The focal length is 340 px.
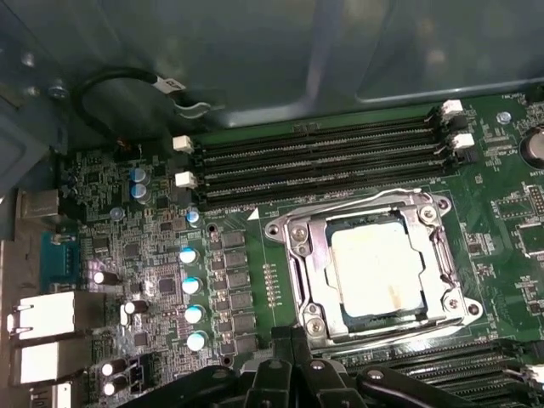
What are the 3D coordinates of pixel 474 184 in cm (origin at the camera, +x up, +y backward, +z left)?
(1.3, -18.8, -11.5)

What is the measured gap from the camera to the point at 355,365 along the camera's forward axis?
16.1cm

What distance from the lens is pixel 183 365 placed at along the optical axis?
162 millimetres

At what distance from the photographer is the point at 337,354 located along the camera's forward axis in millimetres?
162

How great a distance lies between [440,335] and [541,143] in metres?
0.124

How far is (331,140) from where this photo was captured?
0.192 m

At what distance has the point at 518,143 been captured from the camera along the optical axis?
0.640ft

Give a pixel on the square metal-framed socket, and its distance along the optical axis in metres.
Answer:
(299,256), 0.171 metres

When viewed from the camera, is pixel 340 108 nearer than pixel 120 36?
No

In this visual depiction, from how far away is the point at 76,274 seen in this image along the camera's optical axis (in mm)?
170

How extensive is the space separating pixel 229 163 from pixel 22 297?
114 millimetres

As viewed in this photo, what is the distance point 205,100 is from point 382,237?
115mm

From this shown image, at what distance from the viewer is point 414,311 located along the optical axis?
164 mm

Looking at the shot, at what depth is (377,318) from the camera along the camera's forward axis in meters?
0.165

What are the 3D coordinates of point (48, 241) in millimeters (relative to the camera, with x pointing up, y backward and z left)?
(-17, -166, 111)

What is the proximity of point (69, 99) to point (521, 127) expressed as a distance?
0.795 ft

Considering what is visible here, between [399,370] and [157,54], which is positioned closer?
[157,54]

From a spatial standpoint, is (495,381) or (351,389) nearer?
(351,389)
